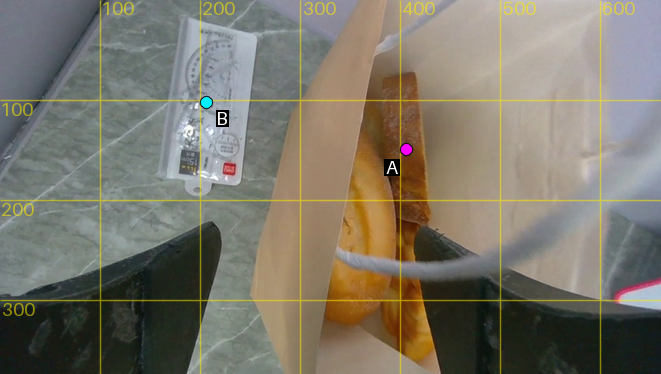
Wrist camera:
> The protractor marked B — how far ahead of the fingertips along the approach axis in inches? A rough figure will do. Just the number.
9
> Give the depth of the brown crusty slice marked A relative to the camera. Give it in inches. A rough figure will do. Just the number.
8
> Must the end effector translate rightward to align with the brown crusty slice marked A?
Yes
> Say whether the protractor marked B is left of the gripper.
Yes
